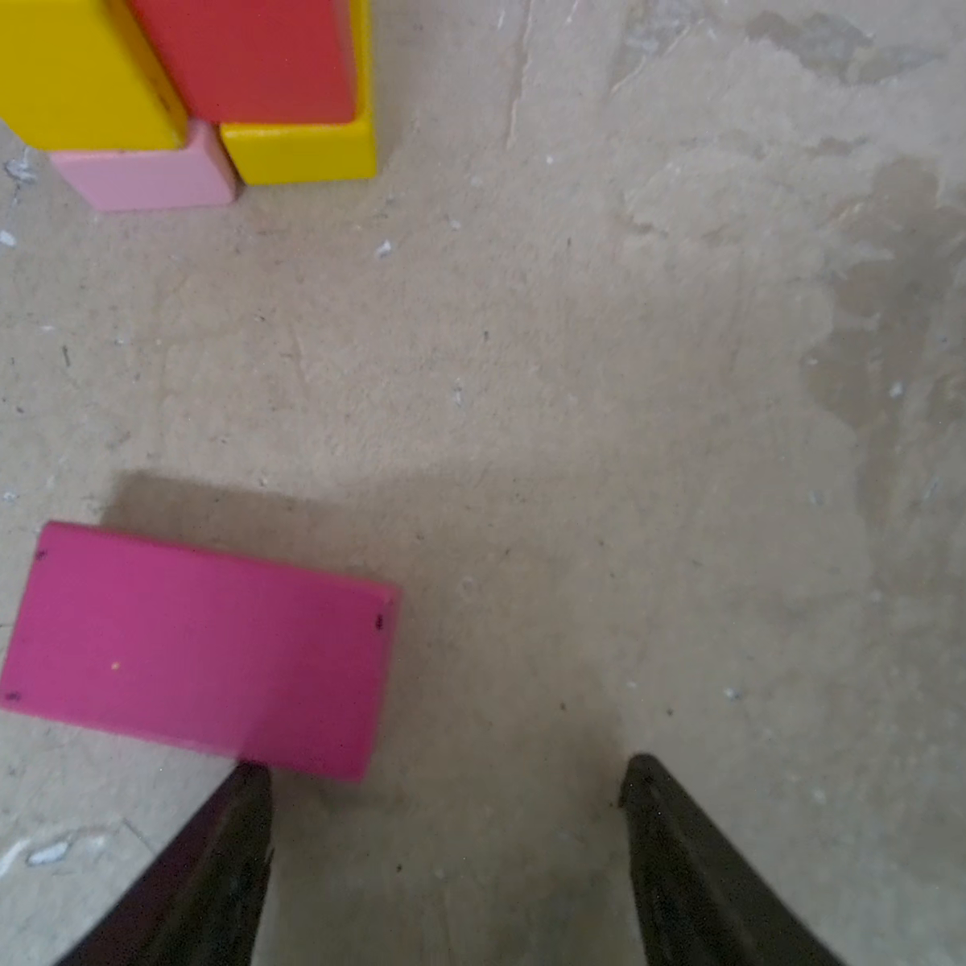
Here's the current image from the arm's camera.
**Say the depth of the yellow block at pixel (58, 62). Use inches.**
3.2 in

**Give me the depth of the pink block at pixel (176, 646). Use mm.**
88 mm

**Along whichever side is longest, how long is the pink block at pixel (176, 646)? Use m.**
0.060 m

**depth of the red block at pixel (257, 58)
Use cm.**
8.5 cm

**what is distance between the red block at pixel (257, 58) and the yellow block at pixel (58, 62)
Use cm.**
2.9 cm

